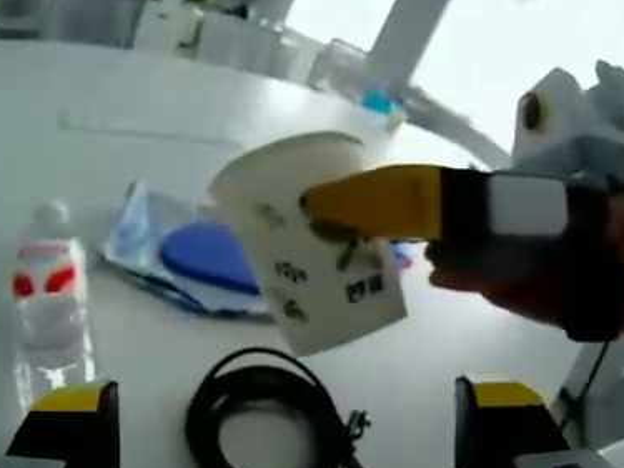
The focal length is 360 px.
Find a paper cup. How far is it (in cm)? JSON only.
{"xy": [333, 290], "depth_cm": 12.9}
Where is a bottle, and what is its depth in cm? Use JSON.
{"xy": [52, 315], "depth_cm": 16.4}
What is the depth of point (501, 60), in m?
1.92
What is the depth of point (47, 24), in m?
1.04
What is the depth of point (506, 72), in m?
1.90
